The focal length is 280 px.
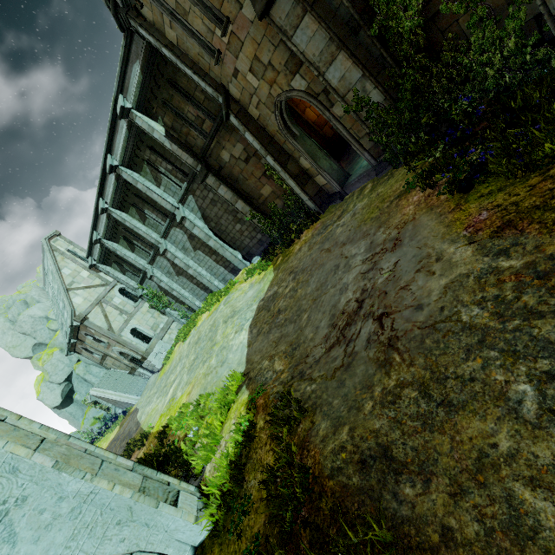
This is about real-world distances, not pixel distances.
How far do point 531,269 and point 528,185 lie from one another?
1.52m

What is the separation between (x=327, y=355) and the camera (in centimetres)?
531

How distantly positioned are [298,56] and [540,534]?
10.1m

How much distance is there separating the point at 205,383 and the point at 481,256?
8791mm

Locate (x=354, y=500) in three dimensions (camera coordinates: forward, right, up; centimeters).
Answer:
(299, 83, -240)

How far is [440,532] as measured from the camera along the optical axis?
2396 mm

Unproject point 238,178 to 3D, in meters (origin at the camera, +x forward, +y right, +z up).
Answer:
(14.20, -2.02, 5.08)

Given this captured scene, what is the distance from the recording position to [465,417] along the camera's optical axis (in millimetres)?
2826

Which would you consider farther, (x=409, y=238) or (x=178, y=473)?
(x=178, y=473)

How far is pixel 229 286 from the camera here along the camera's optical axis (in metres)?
16.2

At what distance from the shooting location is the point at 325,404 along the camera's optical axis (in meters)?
4.31

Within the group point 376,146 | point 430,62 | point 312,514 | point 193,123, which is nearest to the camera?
point 312,514

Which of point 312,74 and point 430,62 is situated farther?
point 312,74

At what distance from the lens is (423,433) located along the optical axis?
3068 millimetres

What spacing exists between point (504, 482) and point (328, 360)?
2.96 meters

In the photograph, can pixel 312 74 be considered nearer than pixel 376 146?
Yes

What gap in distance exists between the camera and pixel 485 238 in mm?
3943

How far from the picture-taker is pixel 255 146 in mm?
11258

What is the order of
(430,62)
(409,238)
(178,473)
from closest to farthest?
(409,238) → (430,62) → (178,473)

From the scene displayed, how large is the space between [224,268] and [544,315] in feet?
57.3

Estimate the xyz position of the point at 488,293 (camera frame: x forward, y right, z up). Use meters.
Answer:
(3.41, 2.59, -0.20)

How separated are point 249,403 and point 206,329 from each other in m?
9.65

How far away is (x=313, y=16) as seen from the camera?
6.75 metres
